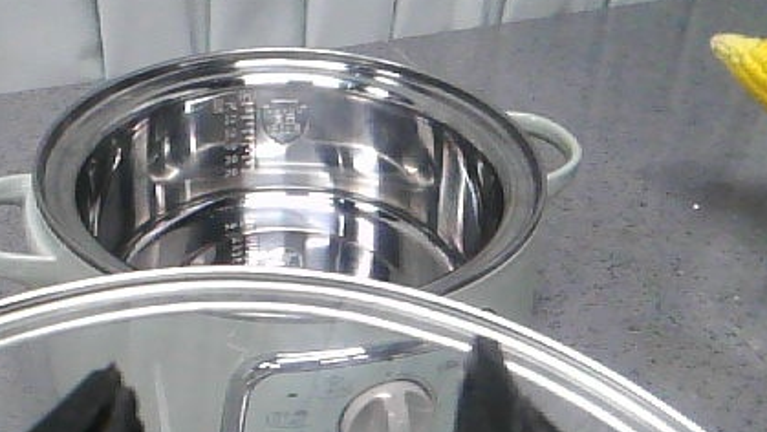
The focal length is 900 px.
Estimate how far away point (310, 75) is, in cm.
51.2
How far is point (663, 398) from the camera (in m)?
0.487
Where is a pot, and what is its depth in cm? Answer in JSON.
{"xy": [334, 162], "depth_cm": 52.6}
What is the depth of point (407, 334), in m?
0.204
